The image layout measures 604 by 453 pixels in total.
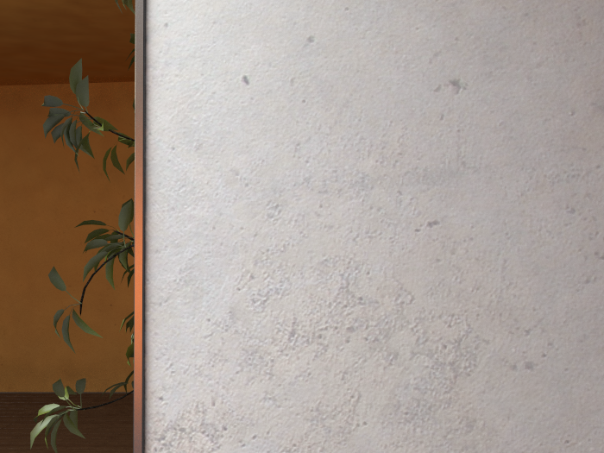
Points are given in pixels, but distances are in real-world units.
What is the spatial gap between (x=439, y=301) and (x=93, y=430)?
4.99 m

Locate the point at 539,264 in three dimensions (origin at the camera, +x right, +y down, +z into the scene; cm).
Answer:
(47, 8, 150)

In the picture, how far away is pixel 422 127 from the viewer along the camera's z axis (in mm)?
1533

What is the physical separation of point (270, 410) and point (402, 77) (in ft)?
2.37

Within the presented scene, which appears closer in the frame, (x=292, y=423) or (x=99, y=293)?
(x=292, y=423)

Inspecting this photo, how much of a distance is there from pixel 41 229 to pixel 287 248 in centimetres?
655

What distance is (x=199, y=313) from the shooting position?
1581mm

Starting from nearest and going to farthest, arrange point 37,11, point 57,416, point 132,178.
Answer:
point 57,416 < point 37,11 < point 132,178

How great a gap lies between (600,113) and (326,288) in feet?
2.13

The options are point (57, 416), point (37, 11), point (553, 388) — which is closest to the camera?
point (553, 388)

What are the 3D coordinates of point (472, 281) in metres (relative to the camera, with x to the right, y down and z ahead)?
(0.34, 0.11, 1.52)

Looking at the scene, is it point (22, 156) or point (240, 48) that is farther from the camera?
point (22, 156)

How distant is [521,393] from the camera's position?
59.1 inches

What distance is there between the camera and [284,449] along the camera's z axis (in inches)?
61.2

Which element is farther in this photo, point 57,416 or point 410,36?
point 57,416

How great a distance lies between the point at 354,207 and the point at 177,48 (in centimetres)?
50

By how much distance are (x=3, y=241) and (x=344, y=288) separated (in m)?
6.80

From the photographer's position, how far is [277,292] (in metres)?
1.56

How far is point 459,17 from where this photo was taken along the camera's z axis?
1.53 m

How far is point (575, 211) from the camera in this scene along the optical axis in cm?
150

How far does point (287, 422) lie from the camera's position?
5.10ft

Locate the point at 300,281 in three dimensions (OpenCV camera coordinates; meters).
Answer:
(0.00, 0.11, 1.56)

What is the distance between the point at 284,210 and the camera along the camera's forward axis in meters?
1.56
